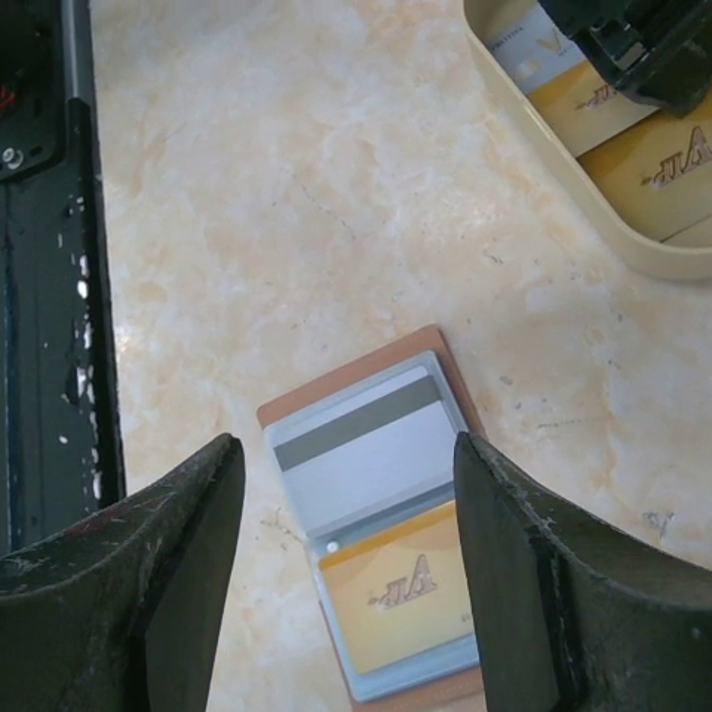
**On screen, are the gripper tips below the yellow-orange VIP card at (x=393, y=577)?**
No.

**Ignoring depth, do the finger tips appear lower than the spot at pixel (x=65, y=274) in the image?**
Yes.

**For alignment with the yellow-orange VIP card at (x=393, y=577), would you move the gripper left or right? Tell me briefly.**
Confirmed: right.

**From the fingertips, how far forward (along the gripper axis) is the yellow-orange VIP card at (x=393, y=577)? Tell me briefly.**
The yellow-orange VIP card at (x=393, y=577): 3.1 centimeters.

